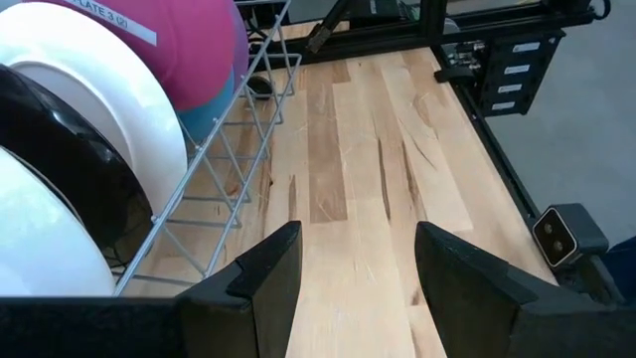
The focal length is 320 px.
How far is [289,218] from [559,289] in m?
0.330

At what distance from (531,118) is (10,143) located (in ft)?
4.809

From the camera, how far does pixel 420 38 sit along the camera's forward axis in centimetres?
57.4

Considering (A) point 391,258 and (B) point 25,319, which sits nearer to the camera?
(B) point 25,319

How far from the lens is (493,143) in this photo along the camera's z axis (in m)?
0.413

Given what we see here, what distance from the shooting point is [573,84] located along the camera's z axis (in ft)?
4.358

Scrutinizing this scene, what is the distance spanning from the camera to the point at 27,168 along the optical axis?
0.566 ft

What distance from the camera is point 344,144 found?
17.76 inches

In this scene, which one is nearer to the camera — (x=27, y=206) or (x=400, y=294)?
(x=27, y=206)

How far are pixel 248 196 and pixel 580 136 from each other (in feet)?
4.193

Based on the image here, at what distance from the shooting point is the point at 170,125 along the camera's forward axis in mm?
273

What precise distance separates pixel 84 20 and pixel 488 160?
1.411 ft

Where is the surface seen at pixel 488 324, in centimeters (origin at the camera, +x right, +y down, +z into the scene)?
(3.4, 2.9, 6.5)

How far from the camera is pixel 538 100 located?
1295 millimetres

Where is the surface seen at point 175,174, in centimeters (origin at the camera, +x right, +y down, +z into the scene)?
(-13.3, -0.7, 29.3)

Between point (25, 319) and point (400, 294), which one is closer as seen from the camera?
point (25, 319)

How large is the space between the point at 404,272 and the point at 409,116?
244mm

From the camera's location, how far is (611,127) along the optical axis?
114.7cm

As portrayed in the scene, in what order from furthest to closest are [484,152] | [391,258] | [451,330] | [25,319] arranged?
1. [484,152]
2. [391,258]
3. [451,330]
4. [25,319]

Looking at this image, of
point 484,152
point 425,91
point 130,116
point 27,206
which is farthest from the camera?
point 425,91

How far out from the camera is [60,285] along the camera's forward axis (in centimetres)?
18.2

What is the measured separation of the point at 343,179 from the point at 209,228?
0.175 meters

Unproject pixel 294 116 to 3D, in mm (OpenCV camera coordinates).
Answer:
(-41, -103, 508)
